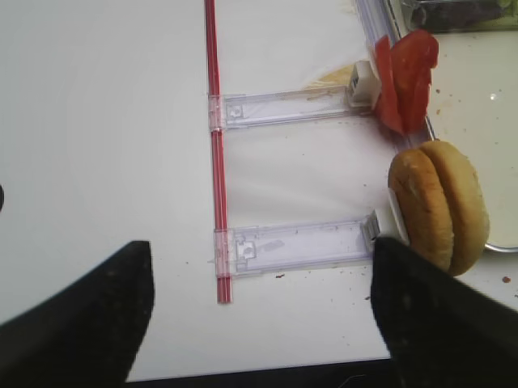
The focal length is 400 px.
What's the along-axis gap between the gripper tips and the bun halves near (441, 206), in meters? 0.107 m.
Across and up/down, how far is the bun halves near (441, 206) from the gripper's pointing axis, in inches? Right: 4.2 in / down: 1.3 in.
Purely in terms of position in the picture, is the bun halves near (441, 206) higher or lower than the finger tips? Higher.
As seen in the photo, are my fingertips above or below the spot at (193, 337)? Above.
